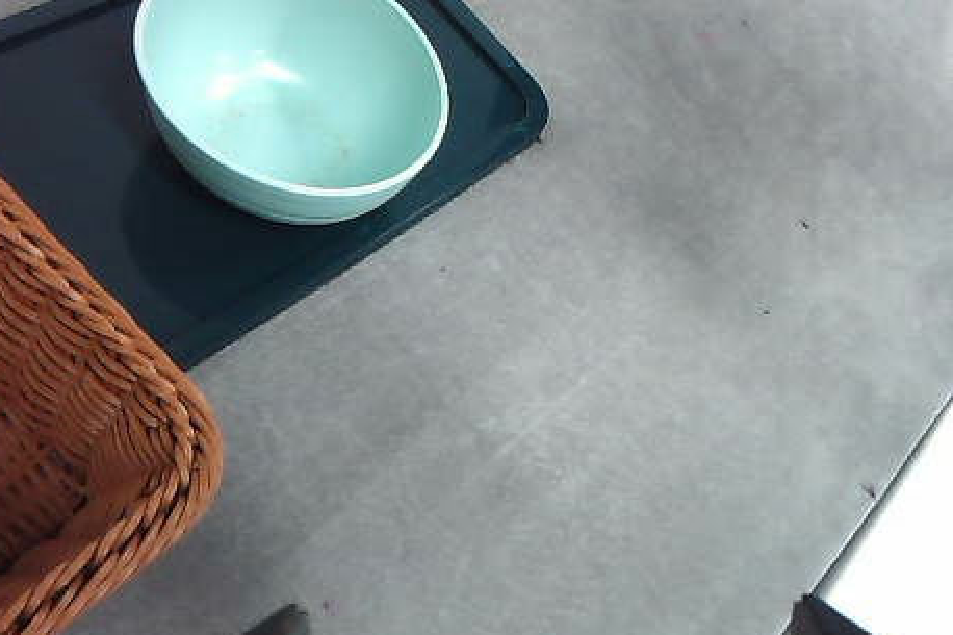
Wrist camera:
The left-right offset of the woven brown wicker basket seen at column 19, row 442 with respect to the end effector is 18.4 centimetres left.
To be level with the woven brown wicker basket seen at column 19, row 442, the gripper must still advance 19.4 centimetres.
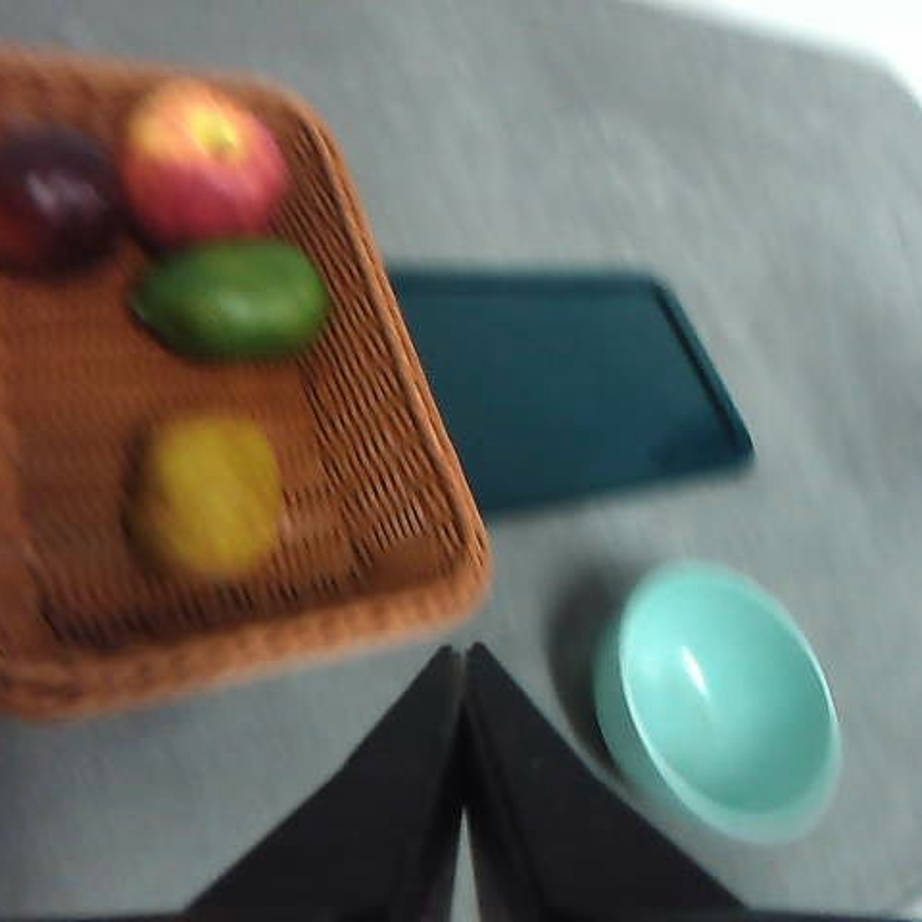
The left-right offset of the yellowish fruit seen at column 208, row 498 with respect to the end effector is 9.6 centimetres left.
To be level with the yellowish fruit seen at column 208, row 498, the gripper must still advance 19.3 centimetres.
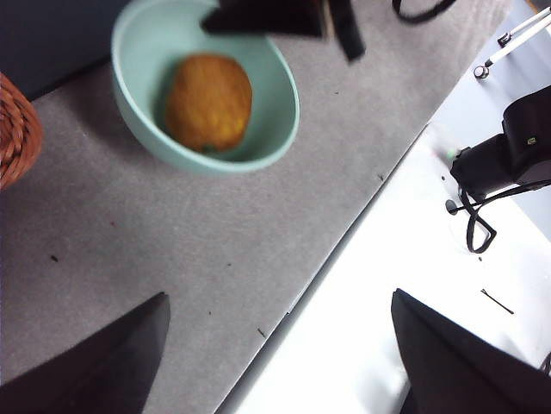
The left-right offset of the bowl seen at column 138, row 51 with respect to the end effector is 9.9 centimetres left.
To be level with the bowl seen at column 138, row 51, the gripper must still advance 18.4 centimetres.
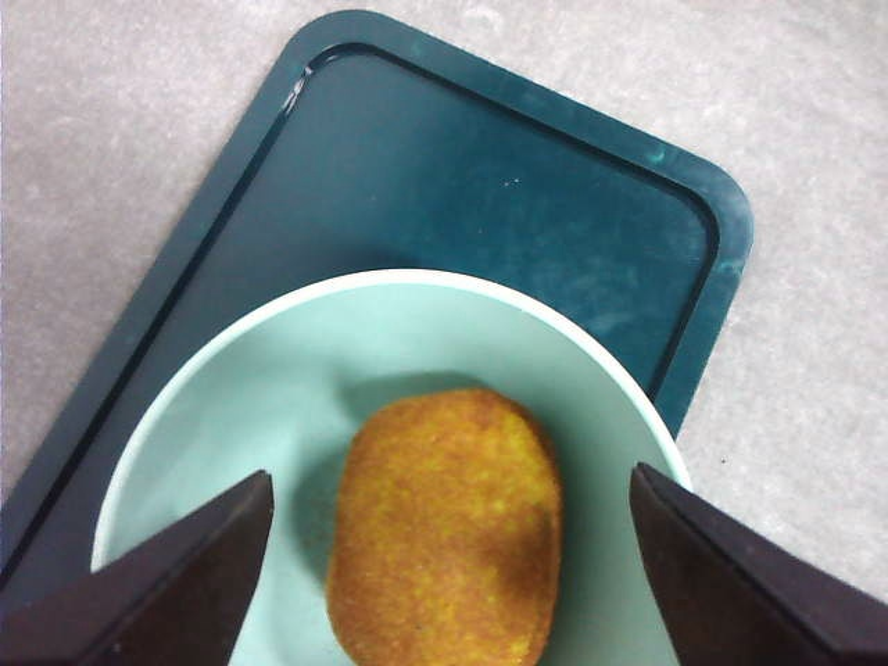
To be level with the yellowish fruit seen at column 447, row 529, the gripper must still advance 1.3 centimetres.
